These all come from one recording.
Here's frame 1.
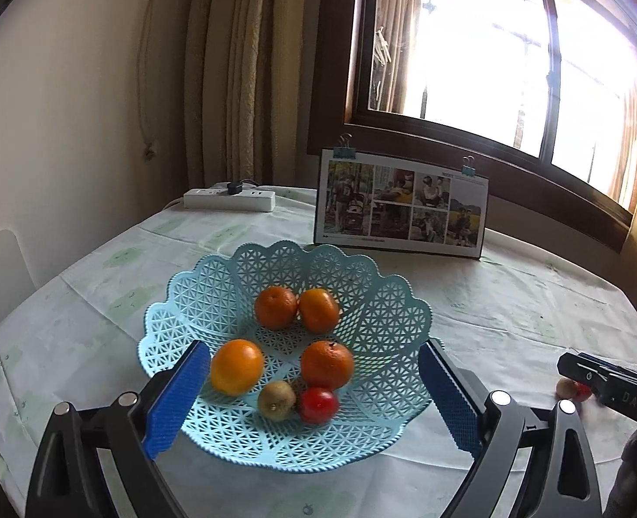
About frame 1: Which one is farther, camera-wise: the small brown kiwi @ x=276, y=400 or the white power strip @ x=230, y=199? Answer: white power strip
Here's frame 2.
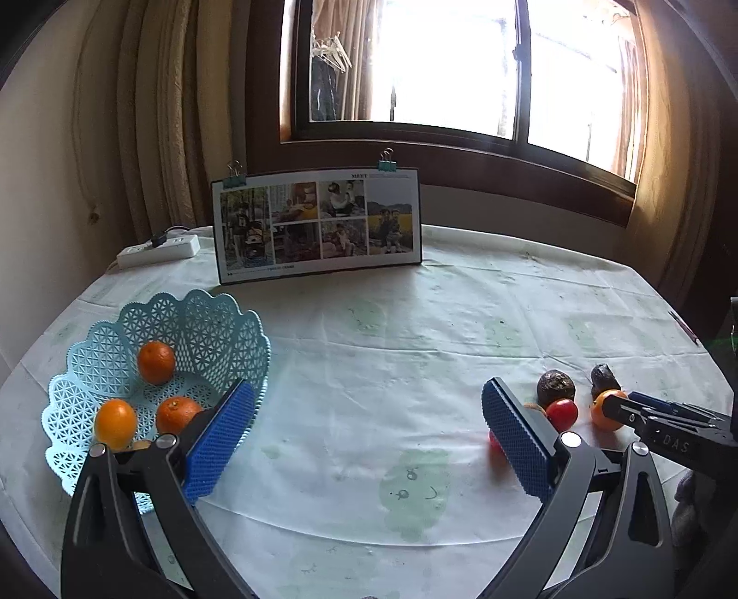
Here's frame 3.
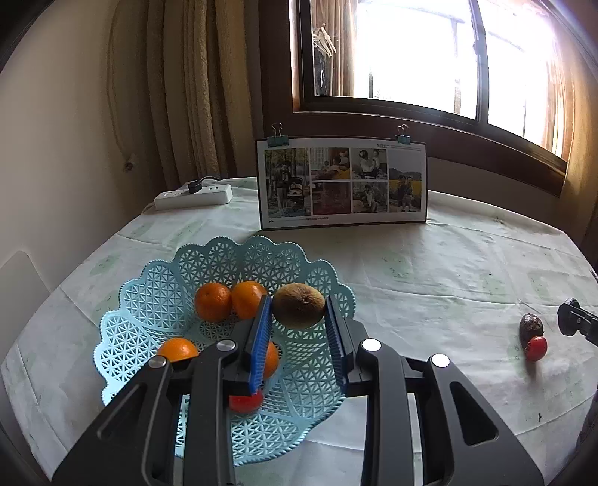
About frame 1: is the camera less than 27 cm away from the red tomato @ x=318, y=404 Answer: yes
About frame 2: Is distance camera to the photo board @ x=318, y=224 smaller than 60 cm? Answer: yes
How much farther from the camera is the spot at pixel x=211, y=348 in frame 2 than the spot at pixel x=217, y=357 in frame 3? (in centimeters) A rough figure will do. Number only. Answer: 16
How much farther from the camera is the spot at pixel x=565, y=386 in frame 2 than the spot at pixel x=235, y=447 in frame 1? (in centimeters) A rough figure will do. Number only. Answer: 8
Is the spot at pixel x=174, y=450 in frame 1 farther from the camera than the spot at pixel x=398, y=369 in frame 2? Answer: no
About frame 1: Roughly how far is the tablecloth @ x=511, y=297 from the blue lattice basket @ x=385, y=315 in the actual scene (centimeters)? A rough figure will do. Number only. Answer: 24
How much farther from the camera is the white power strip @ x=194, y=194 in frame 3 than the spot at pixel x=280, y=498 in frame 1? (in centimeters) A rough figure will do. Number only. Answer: 33
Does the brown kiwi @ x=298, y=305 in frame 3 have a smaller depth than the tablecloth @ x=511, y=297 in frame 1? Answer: yes
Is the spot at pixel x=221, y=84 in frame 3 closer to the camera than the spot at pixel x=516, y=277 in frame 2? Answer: no
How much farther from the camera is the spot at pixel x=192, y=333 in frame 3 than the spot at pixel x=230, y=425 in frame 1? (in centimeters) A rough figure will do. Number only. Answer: 6
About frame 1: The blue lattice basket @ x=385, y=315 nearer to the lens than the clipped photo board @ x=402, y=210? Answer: yes
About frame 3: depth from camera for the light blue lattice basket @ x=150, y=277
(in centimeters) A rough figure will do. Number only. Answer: 20
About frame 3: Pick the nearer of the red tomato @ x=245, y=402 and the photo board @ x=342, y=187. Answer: red tomato
